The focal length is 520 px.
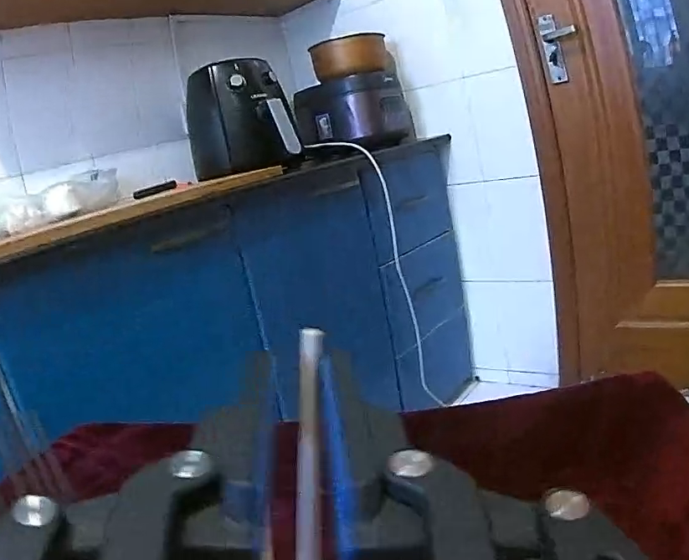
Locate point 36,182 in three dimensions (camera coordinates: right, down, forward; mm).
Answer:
(-722, -219, 1037)

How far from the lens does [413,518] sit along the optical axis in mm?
78

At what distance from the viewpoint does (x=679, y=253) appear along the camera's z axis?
43.68 inches

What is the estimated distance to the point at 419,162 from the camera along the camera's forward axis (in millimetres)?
1343

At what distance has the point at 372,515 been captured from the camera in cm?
7.8

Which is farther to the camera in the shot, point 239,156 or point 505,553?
point 239,156

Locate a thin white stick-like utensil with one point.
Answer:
(307, 459)

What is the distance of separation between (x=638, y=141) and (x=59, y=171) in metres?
1.420

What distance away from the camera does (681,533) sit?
0.698 feet

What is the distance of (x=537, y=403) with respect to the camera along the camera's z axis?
39.0 cm

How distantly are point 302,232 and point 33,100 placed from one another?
735 millimetres

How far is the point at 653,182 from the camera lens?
1.098m

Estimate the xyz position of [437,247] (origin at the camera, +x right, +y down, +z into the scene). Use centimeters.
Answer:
(25.9, -8.8, 141.2)

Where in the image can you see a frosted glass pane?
(636, 57)

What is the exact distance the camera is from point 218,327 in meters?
0.865

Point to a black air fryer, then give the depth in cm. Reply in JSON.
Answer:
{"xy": [239, 120], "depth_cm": 111.4}

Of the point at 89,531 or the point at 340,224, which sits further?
the point at 340,224

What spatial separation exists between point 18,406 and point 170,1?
1.073 m

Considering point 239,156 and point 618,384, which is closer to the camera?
point 618,384

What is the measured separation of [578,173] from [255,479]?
132.5 centimetres
